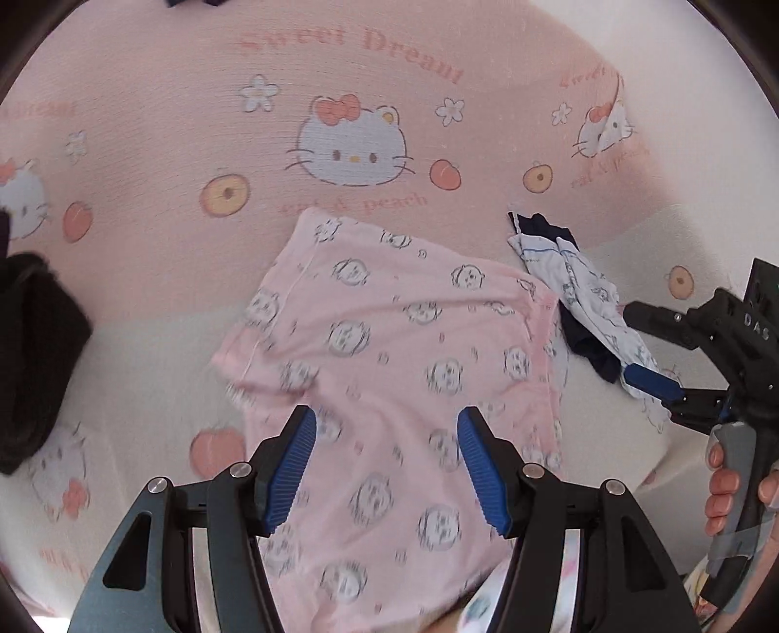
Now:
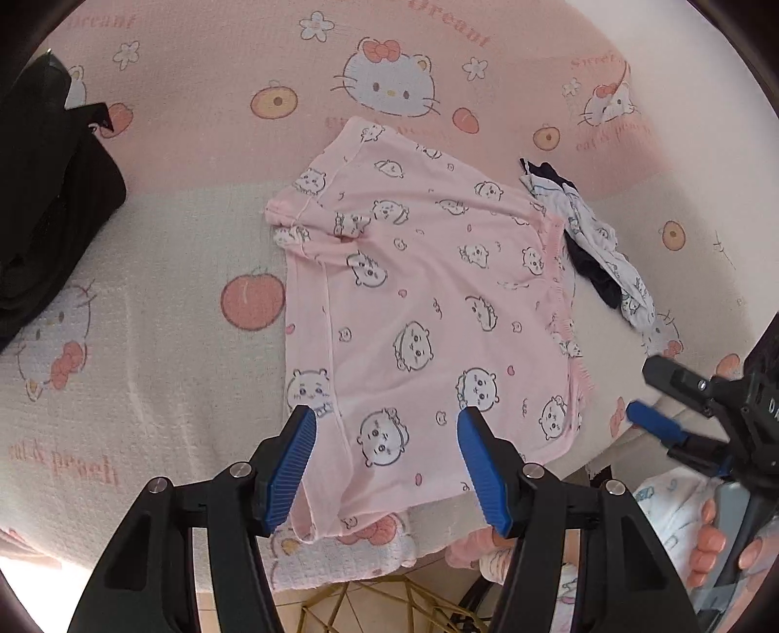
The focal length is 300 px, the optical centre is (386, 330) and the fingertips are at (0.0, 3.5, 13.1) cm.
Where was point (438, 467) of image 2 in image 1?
[395, 597]
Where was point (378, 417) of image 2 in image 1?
[338, 565]
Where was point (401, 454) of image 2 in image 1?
[361, 590]
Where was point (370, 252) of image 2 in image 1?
[322, 405]
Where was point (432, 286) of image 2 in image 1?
[390, 434]
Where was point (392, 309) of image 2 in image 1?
[348, 466]
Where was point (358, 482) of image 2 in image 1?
[323, 613]
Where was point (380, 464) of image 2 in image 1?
[342, 601]
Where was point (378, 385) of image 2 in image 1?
[336, 540]
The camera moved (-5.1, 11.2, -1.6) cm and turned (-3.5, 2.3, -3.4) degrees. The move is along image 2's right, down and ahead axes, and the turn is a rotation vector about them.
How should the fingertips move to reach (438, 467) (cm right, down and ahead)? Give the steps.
Match in image 1: (395, 597)
Lens distortion: too large to triangulate
Depth by eye: about 21.2 cm
Right of the camera: about 4.0 cm
Down from the camera: about 10.5 cm
From the fingertips = (right, down, depth) - fingertips = (4.0, 10.5, 21.2) - (0.0, 3.5, 13.1) = (4.0, 7.0, 8.1) cm
Between the fingers? no
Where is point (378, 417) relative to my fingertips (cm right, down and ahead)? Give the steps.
Match in image 1: (338, 565)
Lens distortion: too large to triangulate
Depth by eye: about 21.2 cm
Right of the camera: about -0.6 cm
Down from the camera: about 6.3 cm
From the fingertips = (right, down, depth) - fingertips = (-0.6, 6.3, 21.2) - (0.0, 3.5, 13.1) = (-0.6, 2.8, 8.1) cm
Between the fingers? no
